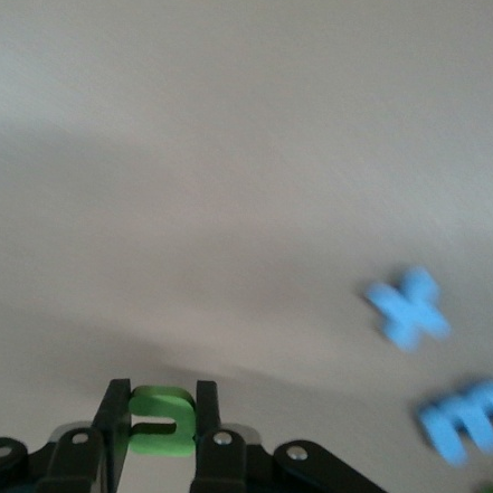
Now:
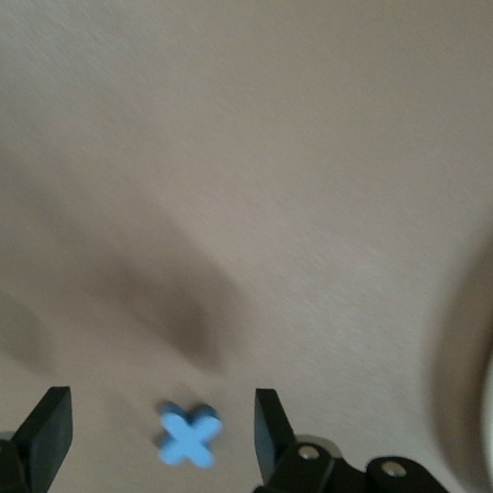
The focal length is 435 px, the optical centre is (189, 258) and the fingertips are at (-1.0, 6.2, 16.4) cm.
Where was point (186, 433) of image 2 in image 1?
[404, 305]
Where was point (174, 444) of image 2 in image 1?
[399, 319]
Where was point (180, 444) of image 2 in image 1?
[404, 318]
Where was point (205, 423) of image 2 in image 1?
[416, 286]
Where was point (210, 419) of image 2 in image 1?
[419, 279]
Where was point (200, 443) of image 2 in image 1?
[425, 307]
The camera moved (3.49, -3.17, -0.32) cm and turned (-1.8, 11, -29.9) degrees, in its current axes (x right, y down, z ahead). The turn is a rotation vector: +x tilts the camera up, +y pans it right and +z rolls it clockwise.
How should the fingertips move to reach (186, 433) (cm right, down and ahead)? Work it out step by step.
Same point in image 1: (404, 305)
Lens distortion: small
With the camera's turn undone = (404, 305) rotated by (1.8, -11, 29.9) degrees = (267, 363)
Shift in x = 267 - 186 = 81 px
Pixels from centre = 267 - 189 = 78 px
Depth = (focal length * move right - pixels from centre * move ahead) / shift = (435 * 3.49 - 78 * (-0.32)) / 81 = (1518.15 - (-24.96)) / 81 = 1543.11 / 81 = 19.1 cm
Right of the camera = (x - centre x) * depth / focal length = (186 - 189) * 19.1 / 435 = -0.1 cm
Down from the camera = (y - centre y) * depth / focal length = (433 - 258) * 19.1 / 435 = 7.7 cm
Offset = (right, down, depth) - fingertips = (-0.1, 7.7, 19.1) - (-1.0, 6.2, 16.4) = (0.9, 1.5, 2.7) cm
Between the fingers? no
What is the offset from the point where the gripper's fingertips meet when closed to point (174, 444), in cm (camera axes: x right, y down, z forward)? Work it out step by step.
Same point in image 1: (399, 319)
Lens distortion: small
With the camera's turn undone = (399, 319) rotated by (1.8, -11, 29.9) degrees = (256, 372)
Shift in x = 256 - 174 = 82 px
Pixels from centre = 256 - 189 = 67 px
Depth = (focal length * move right - pixels from centre * move ahead) / shift = (435 * 3.49 - 67 * (-0.32)) / 82 = (1518.15 - (-21.44)) / 82 = 1539.59 / 82 = 18.8 cm
Right of the camera = (x - centre x) * depth / focal length = (174 - 189) * 18.8 / 435 = -0.6 cm
Down from the camera = (y - centre y) * depth / focal length = (444 - 258) * 18.8 / 435 = 8.0 cm
Offset = (right, down, depth) - fingertips = (-0.6, 8.0, 18.8) - (-1.0, 6.2, 16.4) = (0.4, 1.8, 2.4) cm
Between the fingers? no
